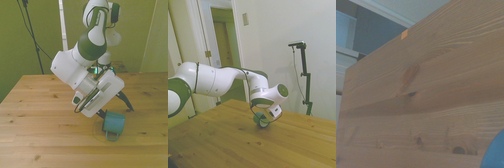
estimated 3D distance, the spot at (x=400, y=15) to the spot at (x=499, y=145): 78.8 centimeters
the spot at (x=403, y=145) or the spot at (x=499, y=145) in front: the spot at (x=499, y=145)
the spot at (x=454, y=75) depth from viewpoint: 28.4 centimeters
